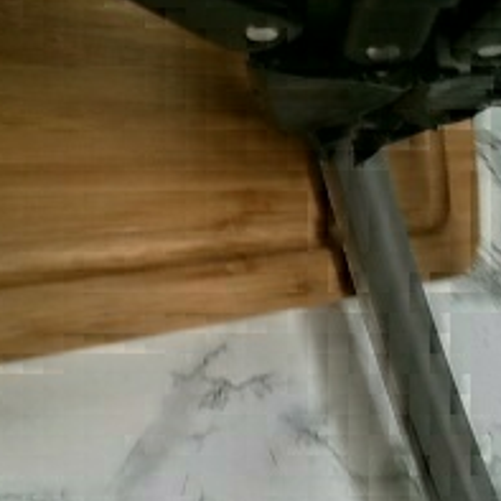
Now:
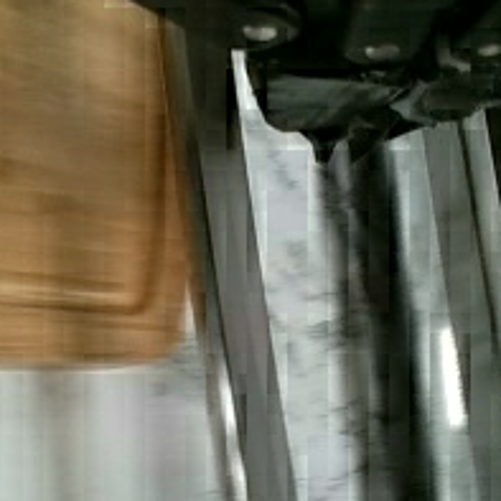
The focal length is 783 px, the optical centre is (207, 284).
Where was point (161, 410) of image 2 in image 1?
[460, 315]
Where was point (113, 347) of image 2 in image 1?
[424, 264]
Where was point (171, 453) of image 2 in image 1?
[477, 353]
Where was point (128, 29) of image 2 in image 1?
out of view
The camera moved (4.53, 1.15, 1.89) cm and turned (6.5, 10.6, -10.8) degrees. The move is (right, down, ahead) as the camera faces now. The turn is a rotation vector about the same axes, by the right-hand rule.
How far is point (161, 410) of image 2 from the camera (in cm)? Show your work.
Same point in image 1: (460, 315)
Lens distortion: small
With the camera's turn undone = (460, 315) rotated by (-6.5, -10.6, 10.8) degrees = (292, 434)
Parallax in x = 292 - 161 = 131 px
Pixels from centre = 292 - 207 = 85 px
Depth = (focal length · move right - pixels from centre · move ahead) / parallax = (783 · 4.53 - 85 · 1.89) / 131 = (3546.99 - 160.65) / 131 = 3386.34 / 131 = 25.8 cm
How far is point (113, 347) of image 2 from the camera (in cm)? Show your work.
Same point in image 1: (424, 264)
Lens distortion: small
With the camera's turn undone = (424, 264) rotated by (-6.5, -10.6, 10.8) degrees = (267, 379)
Parallax in x = 267 - 113 = 154 px
Pixels from centre = 267 - 207 = 60 px
Depth = (focal length · move right - pixels from centre · move ahead) / parallax = (783 · 4.53 - 60 · 1.89) / 154 = (3546.99 - 113.4) / 154 = 3433.59 / 154 = 22.3 cm
